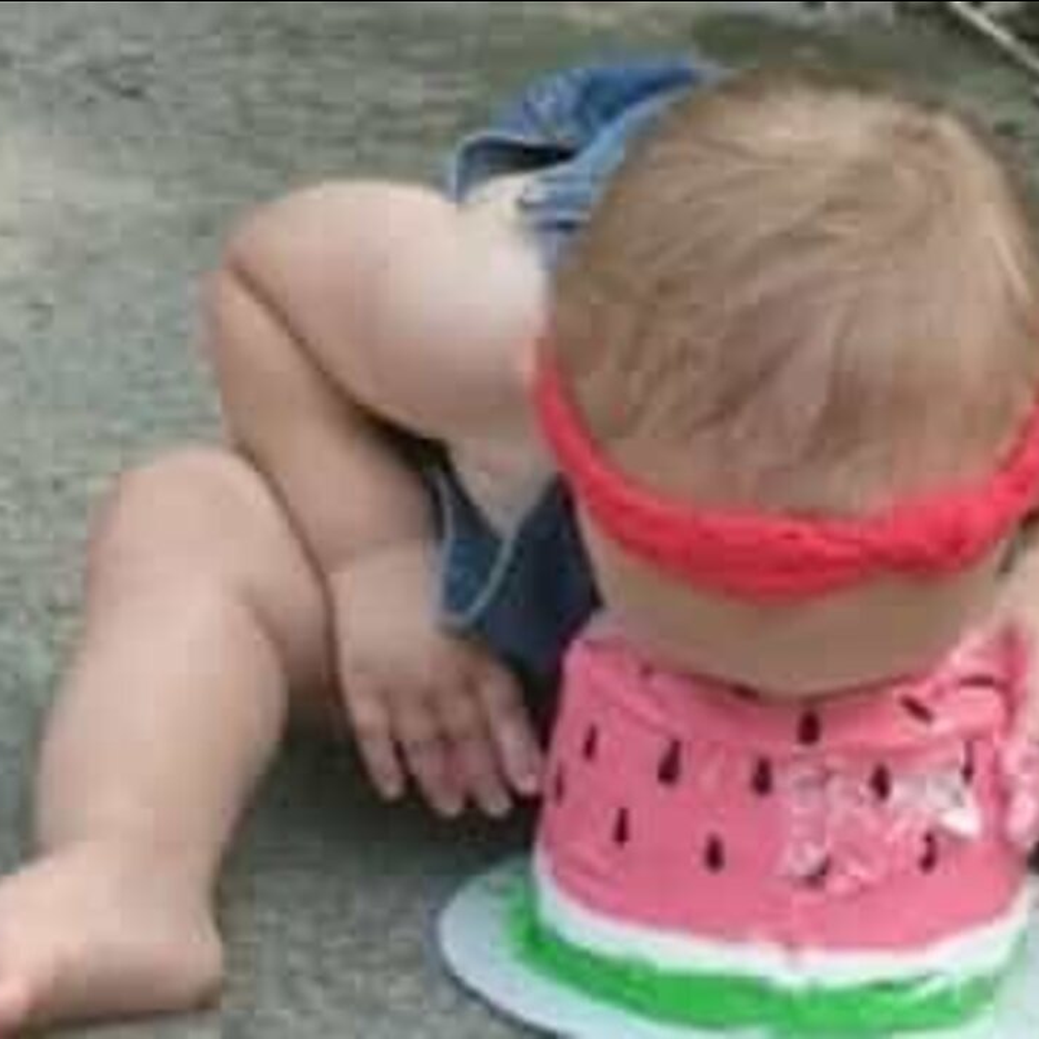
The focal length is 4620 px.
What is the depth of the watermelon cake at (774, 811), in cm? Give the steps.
Edge pixels: (531, 854), (1024, 854)
Real size ≈ 21.9 cm
Size in pixels = 1024 - 531 = 493 px
Distance = focal length × real size / size in pixels = 4620 × 21.9 / 493 = 205.2 cm
